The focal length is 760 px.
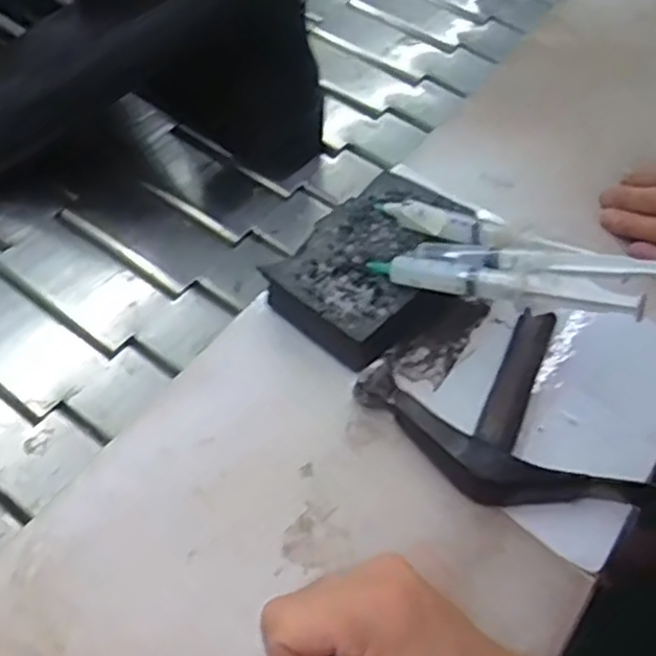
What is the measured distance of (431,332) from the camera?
476 mm

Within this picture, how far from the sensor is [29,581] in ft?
1.230

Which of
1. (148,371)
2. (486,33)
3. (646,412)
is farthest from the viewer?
(486,33)

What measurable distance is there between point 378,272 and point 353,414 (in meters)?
0.086

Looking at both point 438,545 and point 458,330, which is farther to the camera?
point 458,330

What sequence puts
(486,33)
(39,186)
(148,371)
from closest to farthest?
1. (148,371)
2. (39,186)
3. (486,33)

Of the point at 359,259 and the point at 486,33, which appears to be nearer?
the point at 359,259

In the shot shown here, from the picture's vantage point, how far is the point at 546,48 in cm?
68.2

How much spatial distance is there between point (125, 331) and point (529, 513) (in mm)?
290

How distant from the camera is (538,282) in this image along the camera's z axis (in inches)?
15.56

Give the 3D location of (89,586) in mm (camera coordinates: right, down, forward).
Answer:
(-117, 127, 375)

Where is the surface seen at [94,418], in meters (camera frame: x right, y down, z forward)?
(-0.149, 0.057, 0.486)

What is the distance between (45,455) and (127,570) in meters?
0.122

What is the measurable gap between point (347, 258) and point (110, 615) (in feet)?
0.768

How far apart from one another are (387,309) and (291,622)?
0.199 meters

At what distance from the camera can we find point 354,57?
0.712m

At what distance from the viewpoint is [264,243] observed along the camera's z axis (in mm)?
579

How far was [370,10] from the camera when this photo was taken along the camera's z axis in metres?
0.770

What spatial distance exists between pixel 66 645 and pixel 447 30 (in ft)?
2.196

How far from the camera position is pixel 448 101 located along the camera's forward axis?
69.8 cm

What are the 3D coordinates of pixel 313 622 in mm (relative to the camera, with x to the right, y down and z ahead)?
(-5, 113, 293)

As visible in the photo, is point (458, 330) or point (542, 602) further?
point (458, 330)

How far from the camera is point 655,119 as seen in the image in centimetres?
62.0
